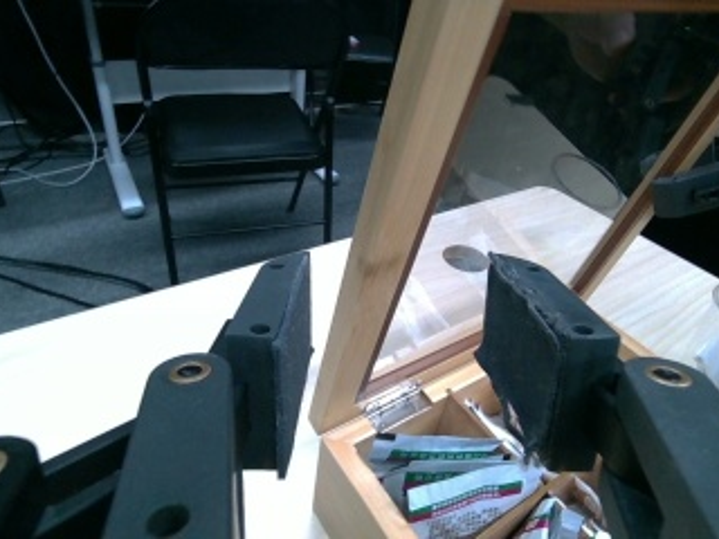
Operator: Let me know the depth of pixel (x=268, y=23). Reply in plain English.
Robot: The camera depth at pixel (x=268, y=23) is 3.4 ft.
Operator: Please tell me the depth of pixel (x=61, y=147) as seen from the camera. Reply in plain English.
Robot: From where the picture was taken, pixel (x=61, y=147) is about 6.3 ft away.
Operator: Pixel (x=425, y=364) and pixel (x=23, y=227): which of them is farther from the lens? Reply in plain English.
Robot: Between pixel (x=425, y=364) and pixel (x=23, y=227), the object deeper in the scene is pixel (x=23, y=227).
